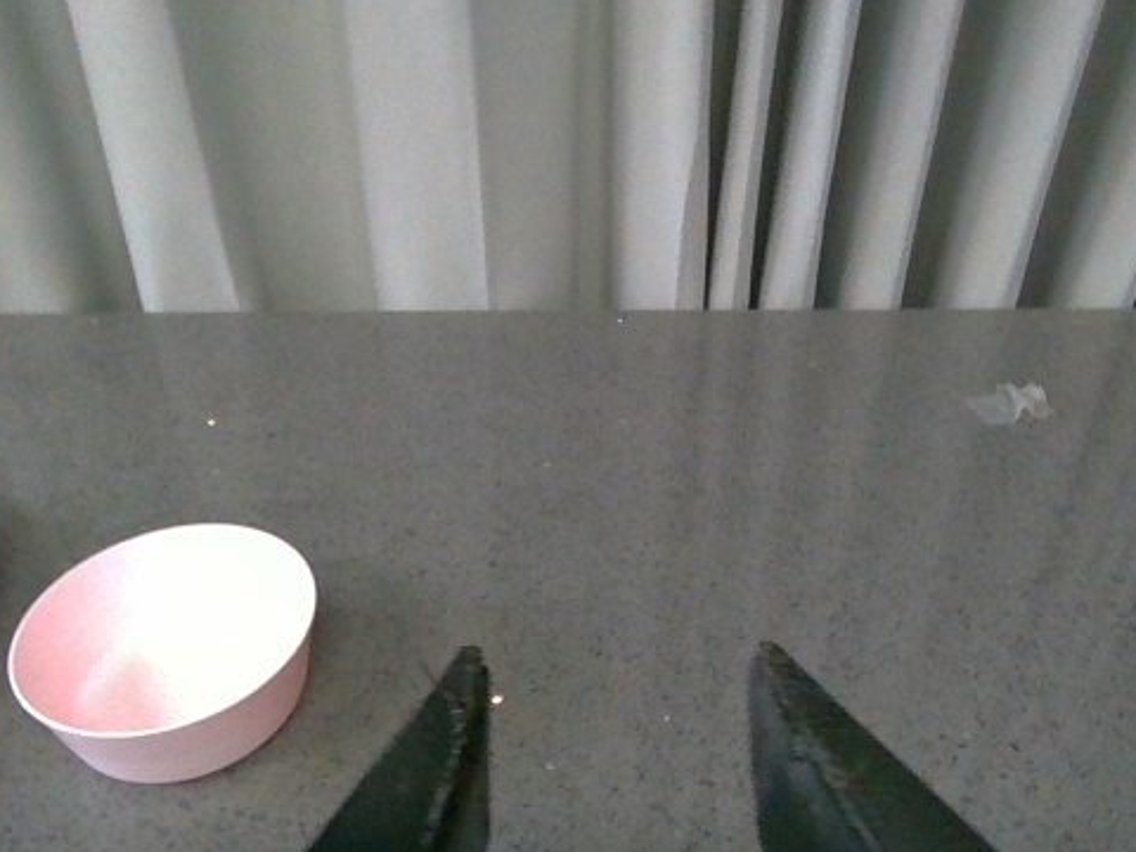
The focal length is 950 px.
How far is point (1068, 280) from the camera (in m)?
0.713
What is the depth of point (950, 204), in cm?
68.0
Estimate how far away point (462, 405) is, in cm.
60.9
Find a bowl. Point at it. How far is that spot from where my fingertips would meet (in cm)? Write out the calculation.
Where the fingertips would meet: pixel (616, 670), depth: about 10.0 cm
Bowl: pixel (166, 652), depth: about 41.7 cm
Forward = object depth - fingertip depth = 41.7 - 10.0 = 31.7 cm
Right of the fingertips: about -17.5 cm
Down from the fingertips: about 6.3 cm
Total distance = sqrt(forward^2 + right^2 + down^2) = sqrt(31.7^2 + (-17.5)^2 + 6.3^2) = 36.8 cm
